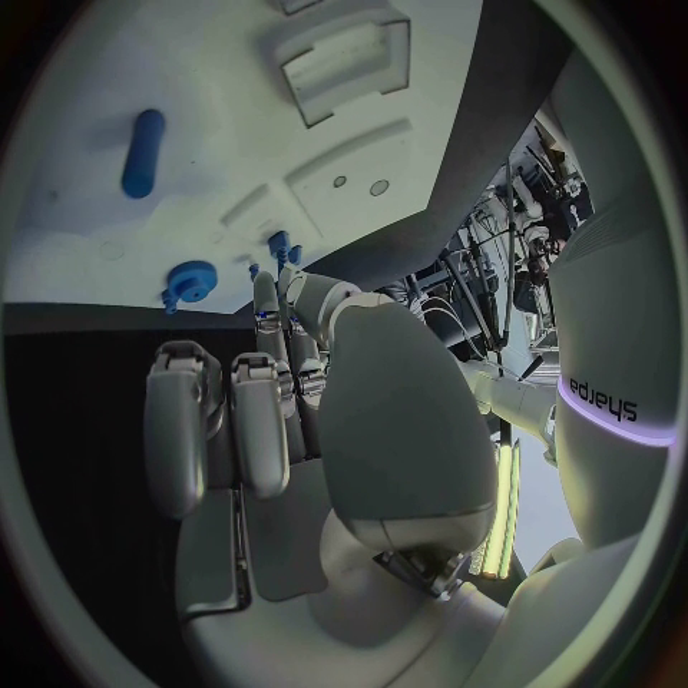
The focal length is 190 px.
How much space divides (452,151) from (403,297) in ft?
4.710

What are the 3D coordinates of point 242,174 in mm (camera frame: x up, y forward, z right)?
(102, 113, -72)

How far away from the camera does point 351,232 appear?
0.852 ft

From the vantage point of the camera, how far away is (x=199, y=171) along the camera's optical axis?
0.091m

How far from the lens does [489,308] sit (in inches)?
23.79

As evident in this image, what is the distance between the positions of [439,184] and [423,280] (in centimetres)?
120.1

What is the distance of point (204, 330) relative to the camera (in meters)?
0.381

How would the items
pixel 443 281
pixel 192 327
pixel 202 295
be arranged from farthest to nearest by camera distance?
pixel 443 281
pixel 192 327
pixel 202 295

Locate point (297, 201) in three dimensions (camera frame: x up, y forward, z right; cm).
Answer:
(10.8, 16.2, -4.0)

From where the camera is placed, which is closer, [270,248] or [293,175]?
[293,175]

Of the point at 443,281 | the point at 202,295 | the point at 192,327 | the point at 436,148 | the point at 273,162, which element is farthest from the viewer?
the point at 443,281

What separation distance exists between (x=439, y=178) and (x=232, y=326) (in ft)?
1.621

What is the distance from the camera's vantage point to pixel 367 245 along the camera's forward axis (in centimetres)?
32.9

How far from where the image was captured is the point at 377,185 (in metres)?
0.177

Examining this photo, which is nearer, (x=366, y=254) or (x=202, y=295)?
(x=202, y=295)

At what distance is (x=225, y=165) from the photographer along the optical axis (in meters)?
0.099

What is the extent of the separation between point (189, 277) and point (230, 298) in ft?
0.406

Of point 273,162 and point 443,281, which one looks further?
point 443,281

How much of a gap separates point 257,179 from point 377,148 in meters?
0.102

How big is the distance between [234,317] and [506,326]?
2.954 feet

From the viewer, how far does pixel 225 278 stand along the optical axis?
23.1cm

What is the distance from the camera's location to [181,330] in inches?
12.32

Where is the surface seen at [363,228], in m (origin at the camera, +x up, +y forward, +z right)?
(0.133, 0.258, 0.036)
